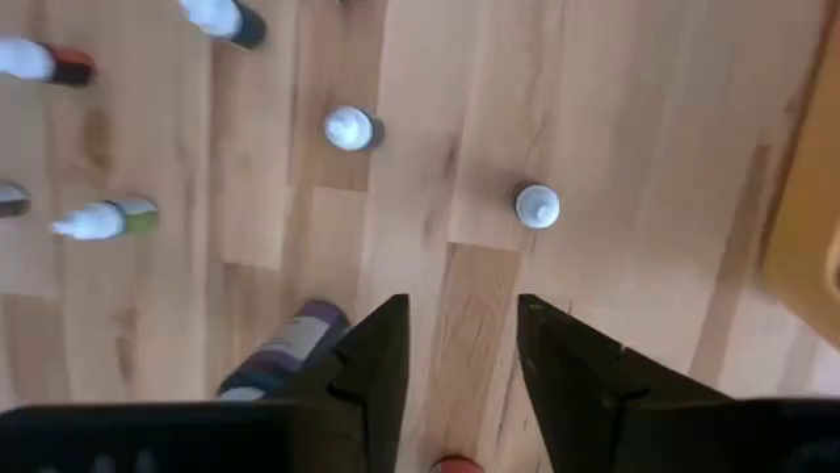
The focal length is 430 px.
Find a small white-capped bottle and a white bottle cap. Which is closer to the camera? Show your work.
Small white-capped bottle: pixel (109, 218), depth ≈ 20.4 cm
White bottle cap: pixel (538, 201), depth ≈ 17.2 cm
Depths: 17.2 < 20.4
Answer: white bottle cap
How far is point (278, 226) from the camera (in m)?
0.226
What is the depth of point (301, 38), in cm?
20.6
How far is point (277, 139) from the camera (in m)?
0.217
